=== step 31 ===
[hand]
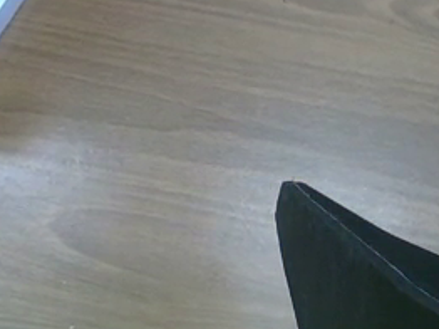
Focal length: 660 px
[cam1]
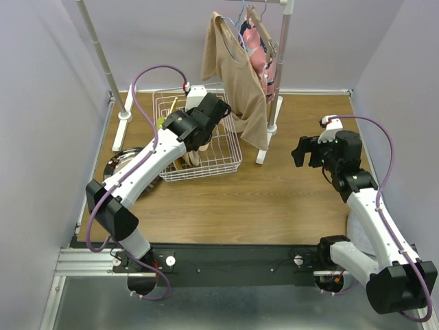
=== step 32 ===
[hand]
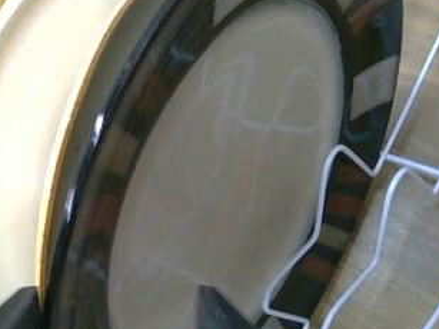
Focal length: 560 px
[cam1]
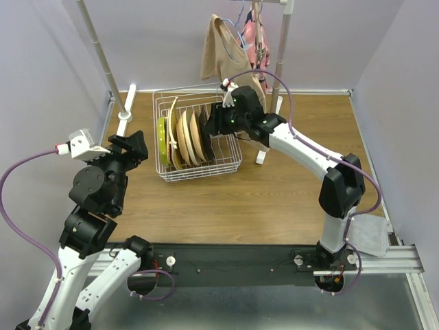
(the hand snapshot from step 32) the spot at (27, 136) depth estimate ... 0.181 m
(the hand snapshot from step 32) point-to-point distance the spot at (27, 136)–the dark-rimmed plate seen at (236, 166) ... 0.075 m
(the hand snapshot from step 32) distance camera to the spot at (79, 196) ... 0.132 m
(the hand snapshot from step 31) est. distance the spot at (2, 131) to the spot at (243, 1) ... 0.144 m
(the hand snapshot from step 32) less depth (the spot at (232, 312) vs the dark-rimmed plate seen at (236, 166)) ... The spot at (232, 312)
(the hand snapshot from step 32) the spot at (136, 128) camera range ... 0.146 m
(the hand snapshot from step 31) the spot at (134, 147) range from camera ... 0.334 m
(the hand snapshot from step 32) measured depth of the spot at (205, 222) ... 0.200 m
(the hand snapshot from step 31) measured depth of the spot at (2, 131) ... 0.332 m
